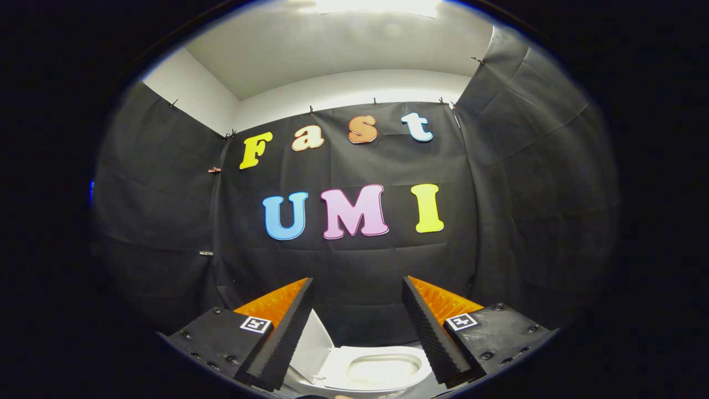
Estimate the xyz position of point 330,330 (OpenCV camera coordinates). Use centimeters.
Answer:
(-18.0, 89.2, 87.9)

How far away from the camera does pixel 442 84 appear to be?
4.883ft

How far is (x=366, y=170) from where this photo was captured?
1.12 metres

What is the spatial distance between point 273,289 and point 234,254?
0.42m

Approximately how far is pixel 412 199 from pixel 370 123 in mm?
771

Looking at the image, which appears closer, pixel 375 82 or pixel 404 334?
pixel 404 334

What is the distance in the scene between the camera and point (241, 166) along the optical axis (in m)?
1.25

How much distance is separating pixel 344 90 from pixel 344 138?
1000 mm

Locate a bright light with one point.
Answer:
[376,5]

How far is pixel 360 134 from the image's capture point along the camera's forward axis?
1239 millimetres

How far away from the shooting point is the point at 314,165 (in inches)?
46.03

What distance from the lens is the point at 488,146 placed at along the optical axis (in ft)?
2.94

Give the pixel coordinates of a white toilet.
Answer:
(382, 370)

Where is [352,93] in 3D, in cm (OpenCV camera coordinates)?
(-8.1, -138.3, 158.7)

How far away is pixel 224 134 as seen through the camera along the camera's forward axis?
61.87 inches

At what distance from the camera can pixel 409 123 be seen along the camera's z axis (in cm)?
123.9

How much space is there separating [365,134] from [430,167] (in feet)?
1.77

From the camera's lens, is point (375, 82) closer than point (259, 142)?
No

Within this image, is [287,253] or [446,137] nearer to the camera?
[287,253]
